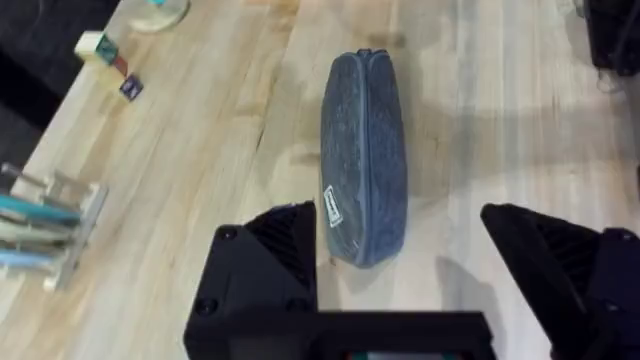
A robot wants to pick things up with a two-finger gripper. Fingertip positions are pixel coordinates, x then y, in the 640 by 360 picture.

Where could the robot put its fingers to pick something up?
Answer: [[75, 72], [137, 50]]

